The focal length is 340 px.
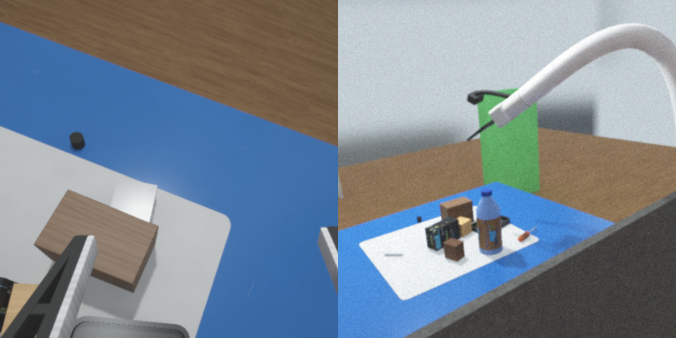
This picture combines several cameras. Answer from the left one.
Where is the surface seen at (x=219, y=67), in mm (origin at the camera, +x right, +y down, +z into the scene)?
(233, -464, 1558)

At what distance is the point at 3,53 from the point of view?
19.38 inches

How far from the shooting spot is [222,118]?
1.568ft

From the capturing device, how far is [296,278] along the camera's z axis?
1.279 feet

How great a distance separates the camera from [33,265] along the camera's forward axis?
37.8cm

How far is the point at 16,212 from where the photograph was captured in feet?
1.315

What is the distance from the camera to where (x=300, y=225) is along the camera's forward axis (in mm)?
418

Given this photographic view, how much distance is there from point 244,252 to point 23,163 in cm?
27.8

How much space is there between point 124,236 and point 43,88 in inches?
10.09

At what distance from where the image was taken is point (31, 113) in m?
0.457

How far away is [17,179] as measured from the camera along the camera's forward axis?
1.368 ft

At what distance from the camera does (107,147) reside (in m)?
0.445

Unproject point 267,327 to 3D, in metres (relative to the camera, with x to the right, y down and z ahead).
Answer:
(0.108, 0.174, 0.366)

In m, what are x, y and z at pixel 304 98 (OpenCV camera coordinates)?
(0.633, -0.332, 1.529)
